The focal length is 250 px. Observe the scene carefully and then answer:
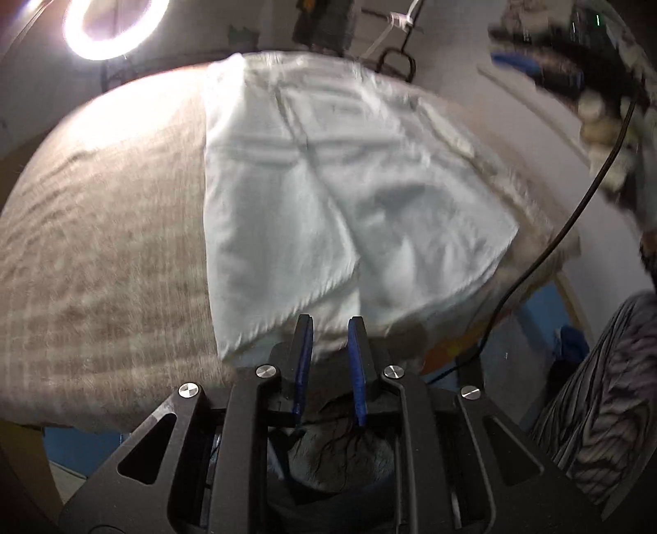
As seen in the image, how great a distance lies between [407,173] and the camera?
25.6 centimetres

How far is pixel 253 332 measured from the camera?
0.129 metres

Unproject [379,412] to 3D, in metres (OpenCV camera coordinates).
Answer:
(0.014, 0.046, 0.066)

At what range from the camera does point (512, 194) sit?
32.0 cm

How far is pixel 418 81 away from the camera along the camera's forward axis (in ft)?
4.420

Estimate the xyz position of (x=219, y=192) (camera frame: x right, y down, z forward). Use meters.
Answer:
(-0.086, -0.052, 0.176)

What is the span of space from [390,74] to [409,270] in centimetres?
147.0

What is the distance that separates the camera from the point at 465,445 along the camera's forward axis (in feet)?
0.160

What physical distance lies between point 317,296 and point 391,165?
0.181 m

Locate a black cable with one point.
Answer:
(572, 220)

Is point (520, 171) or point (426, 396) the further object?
point (520, 171)

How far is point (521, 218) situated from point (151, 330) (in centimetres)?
45.0

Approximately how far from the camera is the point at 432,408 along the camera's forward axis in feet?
0.198

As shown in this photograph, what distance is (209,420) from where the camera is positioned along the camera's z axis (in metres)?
0.062

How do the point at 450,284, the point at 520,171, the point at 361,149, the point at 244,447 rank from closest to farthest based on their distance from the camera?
the point at 244,447 → the point at 450,284 → the point at 361,149 → the point at 520,171

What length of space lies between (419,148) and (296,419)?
329 mm

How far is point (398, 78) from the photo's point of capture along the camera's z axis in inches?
43.59

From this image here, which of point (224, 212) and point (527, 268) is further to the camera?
point (527, 268)
